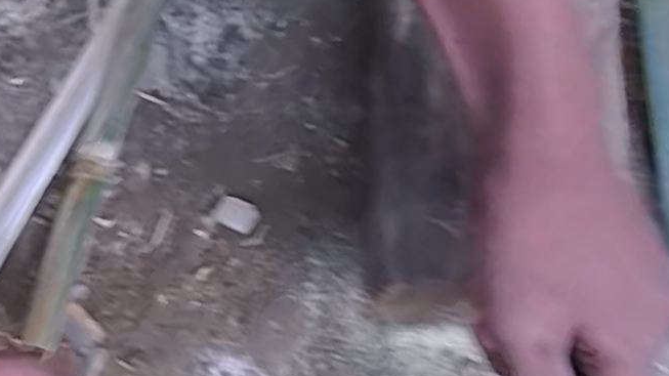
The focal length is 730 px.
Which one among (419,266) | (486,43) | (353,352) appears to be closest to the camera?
(486,43)

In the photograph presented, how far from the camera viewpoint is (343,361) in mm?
422

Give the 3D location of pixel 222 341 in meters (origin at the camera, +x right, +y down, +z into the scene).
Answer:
(-0.066, 0.091, 0.425)

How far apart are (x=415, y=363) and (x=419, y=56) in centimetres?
17.8

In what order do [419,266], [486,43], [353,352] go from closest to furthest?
[486,43] → [419,266] → [353,352]

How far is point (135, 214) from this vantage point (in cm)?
44.6

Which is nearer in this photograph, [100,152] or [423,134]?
[423,134]

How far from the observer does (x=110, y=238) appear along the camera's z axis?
44.3 centimetres

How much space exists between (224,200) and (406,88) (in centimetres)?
14.8

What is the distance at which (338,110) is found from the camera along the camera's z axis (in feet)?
1.52

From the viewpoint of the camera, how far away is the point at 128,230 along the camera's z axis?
0.44 m

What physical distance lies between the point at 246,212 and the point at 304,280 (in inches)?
2.15

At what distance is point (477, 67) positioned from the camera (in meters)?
0.24

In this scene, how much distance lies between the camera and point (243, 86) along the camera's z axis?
47.2 centimetres

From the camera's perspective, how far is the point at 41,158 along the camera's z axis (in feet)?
1.44

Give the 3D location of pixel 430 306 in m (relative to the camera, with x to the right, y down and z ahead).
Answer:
(0.048, 0.059, 0.365)

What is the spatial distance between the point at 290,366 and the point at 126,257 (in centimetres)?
12.0

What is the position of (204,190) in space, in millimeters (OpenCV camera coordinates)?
(-81, 1, 450)

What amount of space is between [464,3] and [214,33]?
283 mm

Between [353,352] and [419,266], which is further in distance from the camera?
[353,352]

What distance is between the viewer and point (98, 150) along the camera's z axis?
428 mm

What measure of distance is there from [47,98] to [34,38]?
0.04m

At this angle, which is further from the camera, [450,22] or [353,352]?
[353,352]
